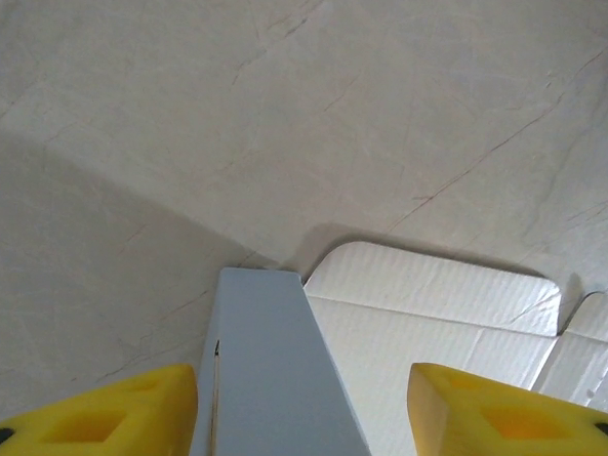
distance camera to the surface at (64, 209) = 14 cm
real distance the surface at (64, 209) to the surface at (351, 89) = 11 cm
viewer distance to the surface at (159, 376) = 8 cm
